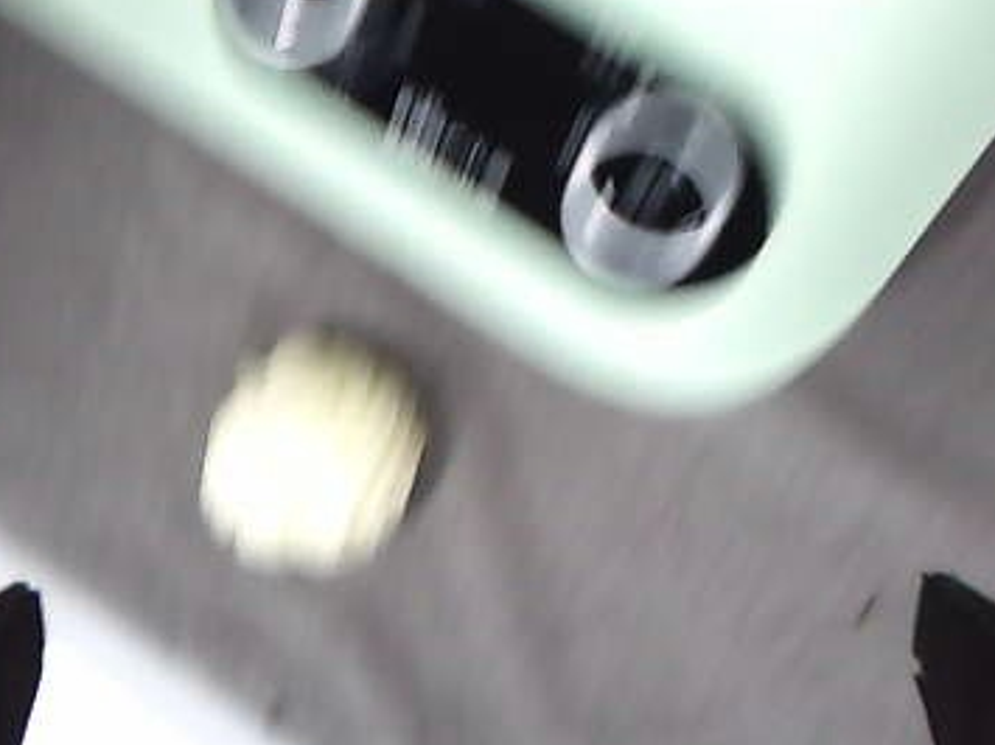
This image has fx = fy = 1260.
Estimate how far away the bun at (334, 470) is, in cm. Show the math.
Physical size ~ 5.9 cm
Edge pixels: (219, 403), (408, 513)
Apparent size = sqrt((408 - 219)**2 + (513 - 403)**2) = 219 px
Depth = focal length * physical size / apparent size = 1260 * 5.9 / 219 = 33.9 cm
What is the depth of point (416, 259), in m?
0.28
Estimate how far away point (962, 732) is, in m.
0.11
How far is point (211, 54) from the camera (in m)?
0.28
